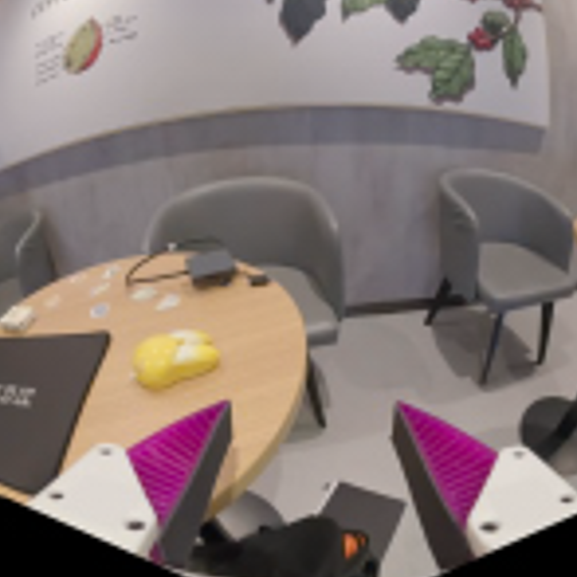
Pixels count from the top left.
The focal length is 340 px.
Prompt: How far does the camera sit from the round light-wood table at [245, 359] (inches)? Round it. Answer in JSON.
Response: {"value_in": 15}

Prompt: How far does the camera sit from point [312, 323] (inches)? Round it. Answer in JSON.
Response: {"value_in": 40}

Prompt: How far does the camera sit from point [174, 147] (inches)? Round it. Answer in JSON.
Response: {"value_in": 53}

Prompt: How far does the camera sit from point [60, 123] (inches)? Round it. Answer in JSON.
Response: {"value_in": 46}

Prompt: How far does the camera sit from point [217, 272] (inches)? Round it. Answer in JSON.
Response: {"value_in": 19}

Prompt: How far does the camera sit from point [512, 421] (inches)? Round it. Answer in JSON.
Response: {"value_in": 44}

